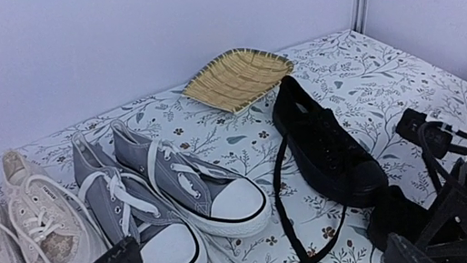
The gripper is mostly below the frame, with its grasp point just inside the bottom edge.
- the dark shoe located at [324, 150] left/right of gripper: Right.
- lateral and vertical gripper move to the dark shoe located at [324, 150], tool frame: Right by 82 mm, down by 150 mm.
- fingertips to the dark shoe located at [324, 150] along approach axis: 278 mm.
